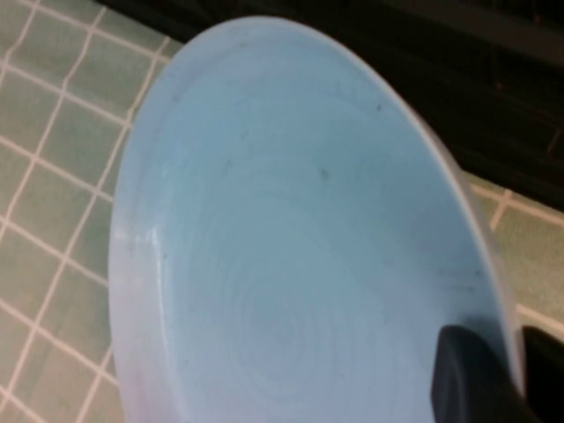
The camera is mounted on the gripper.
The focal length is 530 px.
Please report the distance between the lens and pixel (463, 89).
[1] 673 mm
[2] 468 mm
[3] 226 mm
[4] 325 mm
3
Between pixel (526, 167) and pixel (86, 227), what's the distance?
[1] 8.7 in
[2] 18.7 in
1
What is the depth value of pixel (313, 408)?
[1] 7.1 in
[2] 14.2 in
1
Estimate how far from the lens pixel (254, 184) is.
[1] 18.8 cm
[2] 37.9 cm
1
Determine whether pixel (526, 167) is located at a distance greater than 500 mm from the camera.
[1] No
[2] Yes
1
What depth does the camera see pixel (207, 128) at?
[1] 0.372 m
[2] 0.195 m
2
